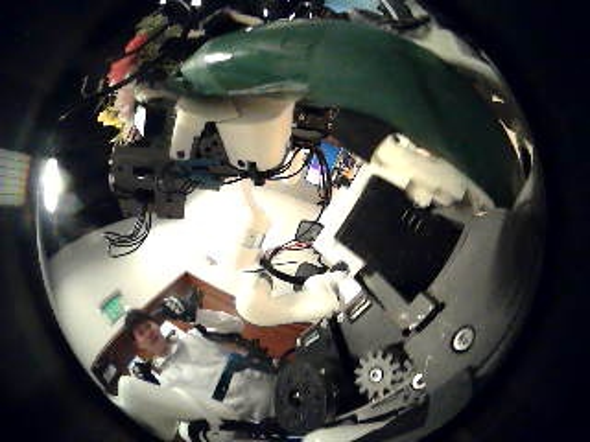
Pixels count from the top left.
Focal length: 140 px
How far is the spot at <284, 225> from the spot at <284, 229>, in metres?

0.08 metres

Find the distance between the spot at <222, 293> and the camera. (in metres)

1.35 metres

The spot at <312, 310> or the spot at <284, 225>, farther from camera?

The spot at <284, 225>

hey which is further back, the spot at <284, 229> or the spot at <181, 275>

The spot at <284, 229>

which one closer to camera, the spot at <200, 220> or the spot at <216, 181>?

The spot at <216, 181>

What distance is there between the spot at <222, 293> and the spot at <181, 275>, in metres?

0.53 metres

